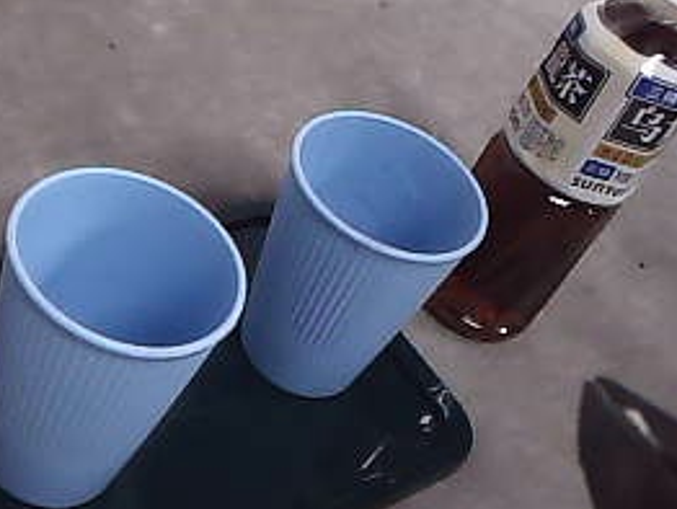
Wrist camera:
**Question:** Planning a pinch grasp: is the blue cup at pixel (381, 207) narrower than the 5.1 centimeters finger gap?
A. No
B. Yes
**Answer:** A

**Question:** Measure longest side of the blue cup at pixel (381, 207).
A. 6.0 centimeters
B. 12.1 centimeters
C. 49.7 centimeters
D. 24.5 centimeters
**Answer:** B

**Question:** How long would a straight line from the bottle at pixel (629, 71) to the blue cup at pixel (381, 207) be?
A. 11.6 centimeters
B. 17.7 centimeters
**Answer:** A

**Question:** What's the distance to the bottle at pixel (629, 71) from the camera position?
A. 17.4 centimeters
B. 28.9 centimeters
C. 47.8 centimeters
**Answer:** C

**Question:** Could you estimate how far the blue cup at pixel (381, 207) is from the camera?
A. 33.4 centimeters
B. 21.9 centimeters
C. 51.0 centimeters
D. 77.8 centimeters
**Answer:** C

